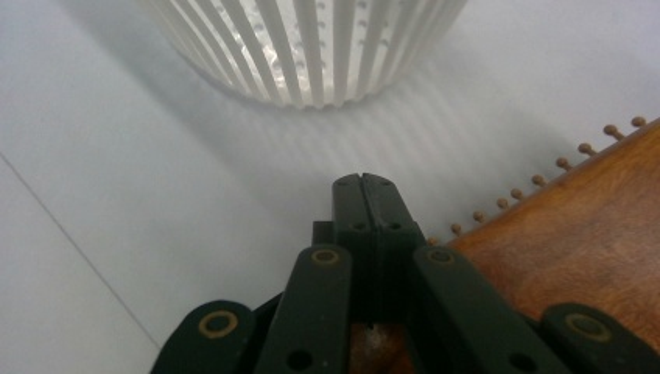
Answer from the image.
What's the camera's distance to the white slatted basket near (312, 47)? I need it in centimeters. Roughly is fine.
8cm
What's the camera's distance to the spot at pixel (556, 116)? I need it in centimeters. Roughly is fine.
13cm
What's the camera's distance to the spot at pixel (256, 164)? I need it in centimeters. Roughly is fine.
13cm
